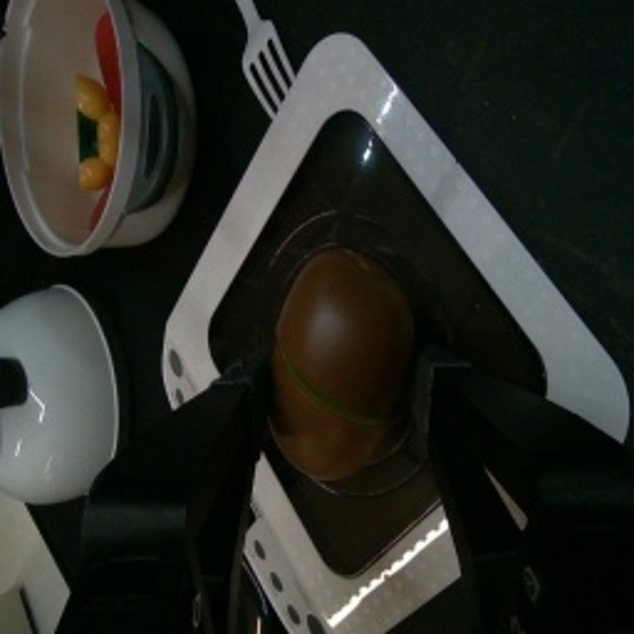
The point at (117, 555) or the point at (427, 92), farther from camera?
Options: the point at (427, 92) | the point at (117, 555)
the point at (427, 92)
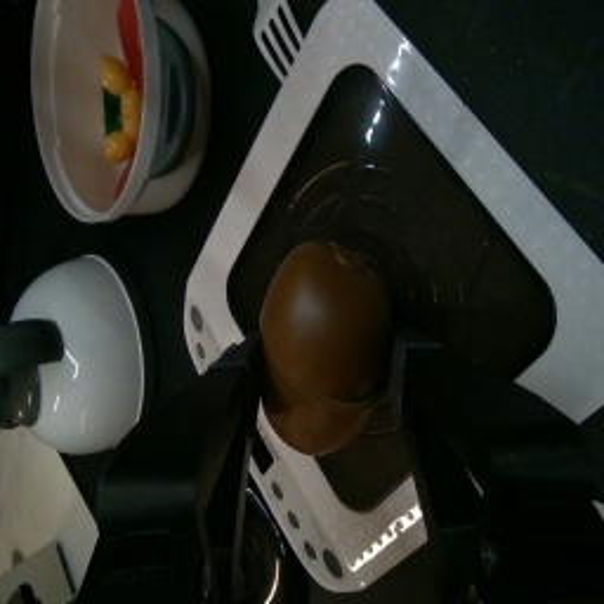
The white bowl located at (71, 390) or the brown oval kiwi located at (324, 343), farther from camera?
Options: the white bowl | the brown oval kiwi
the white bowl
